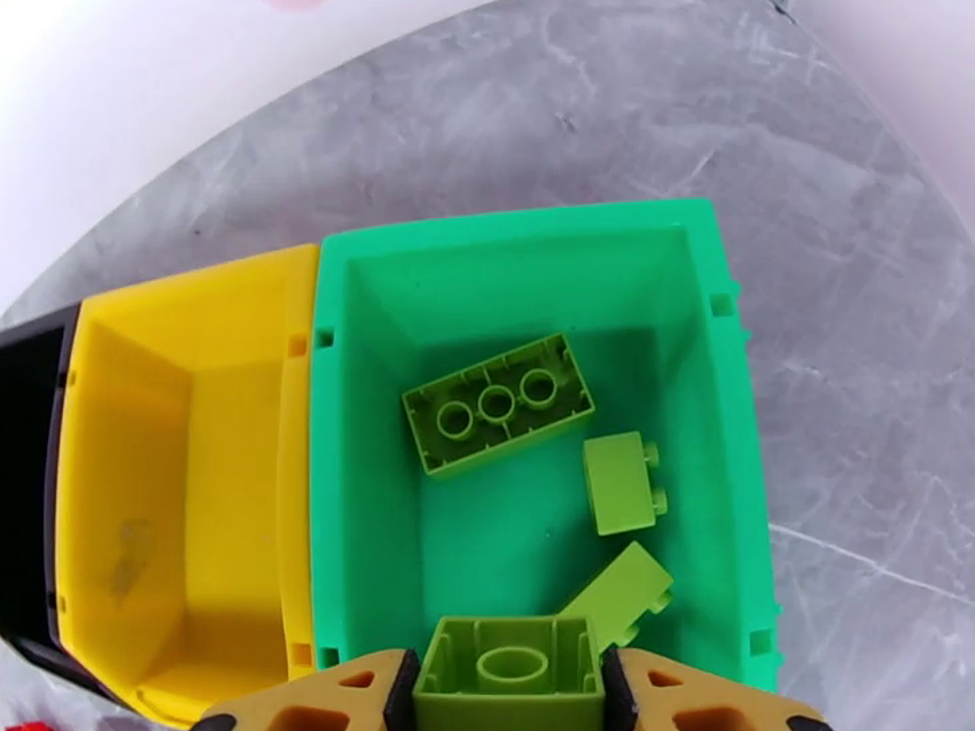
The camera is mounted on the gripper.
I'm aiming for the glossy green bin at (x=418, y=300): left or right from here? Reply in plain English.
Left for the glossy green bin at (x=418, y=300).
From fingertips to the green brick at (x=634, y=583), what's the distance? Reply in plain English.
Around 9.4 cm to the green brick at (x=634, y=583).
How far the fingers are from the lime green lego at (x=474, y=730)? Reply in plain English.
roughly 1.6 cm
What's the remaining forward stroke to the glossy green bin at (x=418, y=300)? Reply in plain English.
Close to 12.4 cm.
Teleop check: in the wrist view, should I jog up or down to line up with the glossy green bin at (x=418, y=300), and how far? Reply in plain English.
Moving 2.6 cm up aligns it.
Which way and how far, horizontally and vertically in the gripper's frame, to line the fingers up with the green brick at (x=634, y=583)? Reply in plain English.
The gripper should go 4.0 cm right and 5.0 cm down.
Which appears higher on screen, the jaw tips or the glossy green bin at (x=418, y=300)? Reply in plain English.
In the frame, the glossy green bin at (x=418, y=300) appears higher than the jaw tips.
